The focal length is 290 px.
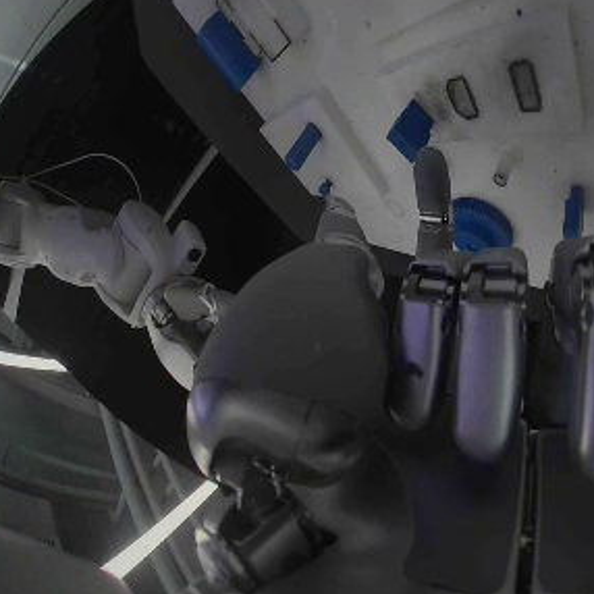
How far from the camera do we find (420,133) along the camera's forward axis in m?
0.133

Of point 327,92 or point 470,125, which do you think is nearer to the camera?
point 470,125

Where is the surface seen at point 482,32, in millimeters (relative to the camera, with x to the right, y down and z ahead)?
(75, -89, 78)

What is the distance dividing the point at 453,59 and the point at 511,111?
0.117ft

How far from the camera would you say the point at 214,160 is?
1.385 m

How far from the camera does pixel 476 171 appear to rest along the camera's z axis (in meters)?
0.149

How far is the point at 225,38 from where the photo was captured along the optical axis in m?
0.199

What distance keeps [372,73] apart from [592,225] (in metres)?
0.164

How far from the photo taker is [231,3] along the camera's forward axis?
0.161 metres

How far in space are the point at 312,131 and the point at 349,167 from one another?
0.140ft

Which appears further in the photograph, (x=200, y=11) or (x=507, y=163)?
(x=200, y=11)

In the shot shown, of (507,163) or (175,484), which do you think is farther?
(175,484)

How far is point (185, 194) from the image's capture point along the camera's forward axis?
138.7 cm

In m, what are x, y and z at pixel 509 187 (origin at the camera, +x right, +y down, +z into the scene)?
(0.133, -0.052, 0.137)

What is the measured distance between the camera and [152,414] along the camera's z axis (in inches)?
55.42

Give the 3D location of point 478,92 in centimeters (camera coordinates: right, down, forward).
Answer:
(8.4, -7.7, 9.9)

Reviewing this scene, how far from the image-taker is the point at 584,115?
0.224 feet

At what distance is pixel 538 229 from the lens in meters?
0.141

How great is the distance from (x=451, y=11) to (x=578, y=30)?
2.28 inches

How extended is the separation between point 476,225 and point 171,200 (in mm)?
1516

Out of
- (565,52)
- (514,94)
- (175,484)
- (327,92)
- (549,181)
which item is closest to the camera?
(565,52)

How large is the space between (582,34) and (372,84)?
0.427 ft

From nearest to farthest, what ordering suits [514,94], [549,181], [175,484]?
1. [514,94]
2. [549,181]
3. [175,484]
